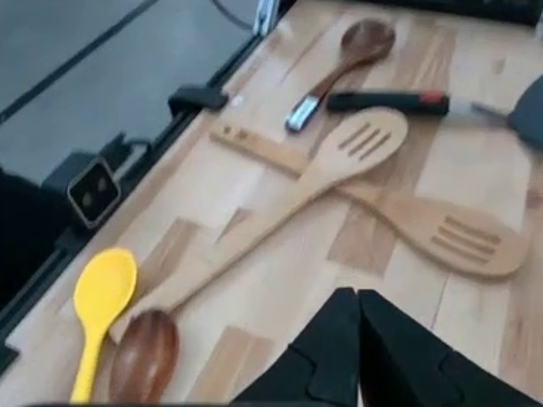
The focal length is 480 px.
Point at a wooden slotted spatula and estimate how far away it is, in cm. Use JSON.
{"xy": [365, 140], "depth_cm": 42.7}
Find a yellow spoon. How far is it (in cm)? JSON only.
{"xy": [106, 283], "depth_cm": 34.5}
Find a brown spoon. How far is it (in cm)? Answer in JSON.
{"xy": [368, 39], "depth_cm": 53.5}
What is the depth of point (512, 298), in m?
0.34
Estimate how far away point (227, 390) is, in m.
0.30
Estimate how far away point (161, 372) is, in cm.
30.1
